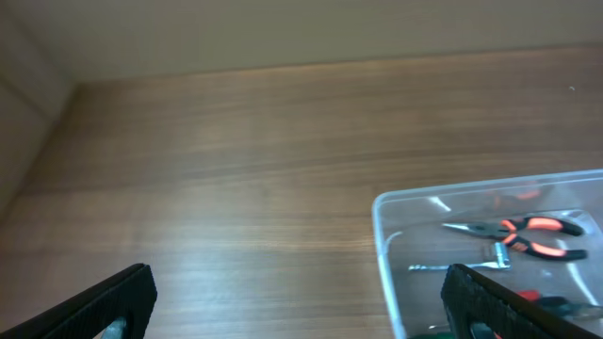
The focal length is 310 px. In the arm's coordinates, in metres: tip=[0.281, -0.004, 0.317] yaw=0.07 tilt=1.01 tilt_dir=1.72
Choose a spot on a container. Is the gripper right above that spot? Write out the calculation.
Container: at (562, 196)
Where the gripper would land: (333, 335)
Error right in the picture ≈ 0.299 m
Error up in the picture ≈ 0.151 m
Picture right, in the arm's axes = (cos(yaw), sin(yaw)) = (cos(0.07), sin(0.07)) = (0.998, 0.070)
Picture up, in the arm's axes = (-sin(yaw), cos(yaw)) = (-0.070, 0.998)
Move = error right × picture right + error up × picture up = 0.299 × (0.998, 0.070) + 0.151 × (-0.070, 0.998) = (0.288, 0.172) m
New position = tip + move = (0.281, -0.004) + (0.288, 0.172) = (0.569, 0.168) m
Length of the move = √(0.288² + 0.172²) = 0.335 m
Lined up (within 0.02 m)? 0.335 ≥ 0.02, so no
